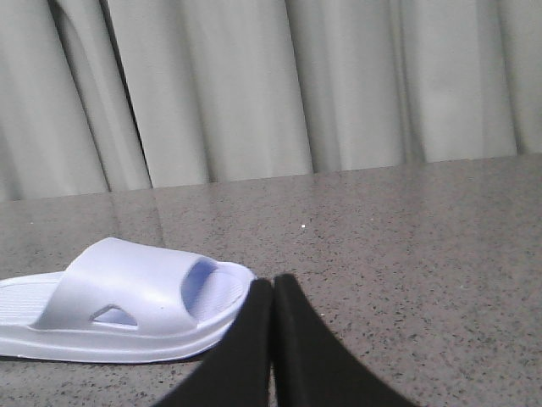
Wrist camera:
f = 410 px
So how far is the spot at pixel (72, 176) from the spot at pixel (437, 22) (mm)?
roughly 605mm

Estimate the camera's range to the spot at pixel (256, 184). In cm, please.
It's about 62.3cm away.

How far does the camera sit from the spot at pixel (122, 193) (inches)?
It's roughly 26.4in from the lens.

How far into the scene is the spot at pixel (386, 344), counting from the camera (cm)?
The depth is 25.7cm.

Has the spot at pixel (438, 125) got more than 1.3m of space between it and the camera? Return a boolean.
false

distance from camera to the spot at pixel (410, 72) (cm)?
60.1cm, roughly.

